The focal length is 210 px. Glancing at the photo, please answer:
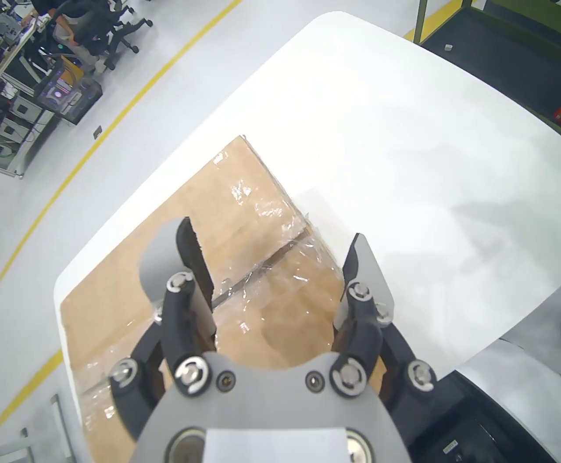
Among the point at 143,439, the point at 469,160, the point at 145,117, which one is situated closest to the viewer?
the point at 143,439

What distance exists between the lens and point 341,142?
347mm

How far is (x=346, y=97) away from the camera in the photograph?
1.183 ft

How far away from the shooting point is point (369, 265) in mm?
107

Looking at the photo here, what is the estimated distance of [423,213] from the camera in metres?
0.286

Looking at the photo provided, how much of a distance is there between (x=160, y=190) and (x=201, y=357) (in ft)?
1.600

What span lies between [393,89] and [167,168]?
1.546 ft

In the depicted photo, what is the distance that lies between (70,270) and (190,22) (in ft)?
7.532

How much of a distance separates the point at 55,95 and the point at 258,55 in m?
2.055

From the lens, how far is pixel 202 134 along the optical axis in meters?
0.454

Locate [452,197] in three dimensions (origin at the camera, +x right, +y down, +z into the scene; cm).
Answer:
(23.0, -4.5, 27.8)

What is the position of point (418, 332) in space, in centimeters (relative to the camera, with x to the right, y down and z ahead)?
(17.0, 12.5, 25.6)

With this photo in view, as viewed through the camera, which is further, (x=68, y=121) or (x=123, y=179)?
(x=68, y=121)

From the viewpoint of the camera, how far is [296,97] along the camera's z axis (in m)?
0.394

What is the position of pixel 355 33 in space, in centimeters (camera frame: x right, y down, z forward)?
(14.3, -37.7, 38.2)

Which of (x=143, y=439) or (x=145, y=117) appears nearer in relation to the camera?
(x=143, y=439)

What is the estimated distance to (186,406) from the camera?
2.07 inches

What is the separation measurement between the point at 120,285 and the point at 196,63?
1915 millimetres

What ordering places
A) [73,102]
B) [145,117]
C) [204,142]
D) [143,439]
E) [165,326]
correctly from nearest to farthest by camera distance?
[143,439] → [165,326] → [204,142] → [145,117] → [73,102]

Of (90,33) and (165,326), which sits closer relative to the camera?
(165,326)

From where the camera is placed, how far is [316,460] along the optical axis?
4.6 centimetres

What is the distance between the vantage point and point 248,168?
190 mm

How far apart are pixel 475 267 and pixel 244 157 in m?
0.301
